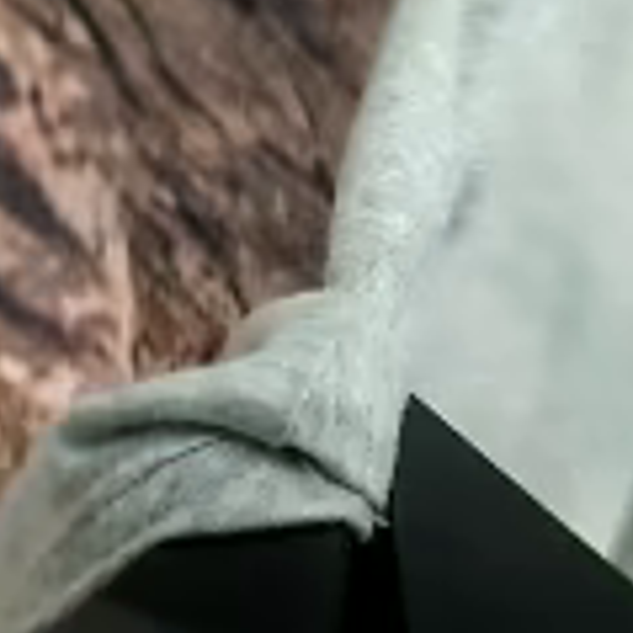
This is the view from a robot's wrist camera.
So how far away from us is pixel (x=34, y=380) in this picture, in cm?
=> 48.4 centimeters
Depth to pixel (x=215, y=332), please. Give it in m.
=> 0.546 meters
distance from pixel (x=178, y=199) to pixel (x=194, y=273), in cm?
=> 3.3 centimeters
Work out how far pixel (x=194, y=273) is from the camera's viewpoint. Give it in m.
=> 0.543 meters
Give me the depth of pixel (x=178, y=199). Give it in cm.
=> 54.5 centimeters
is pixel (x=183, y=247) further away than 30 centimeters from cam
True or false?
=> true
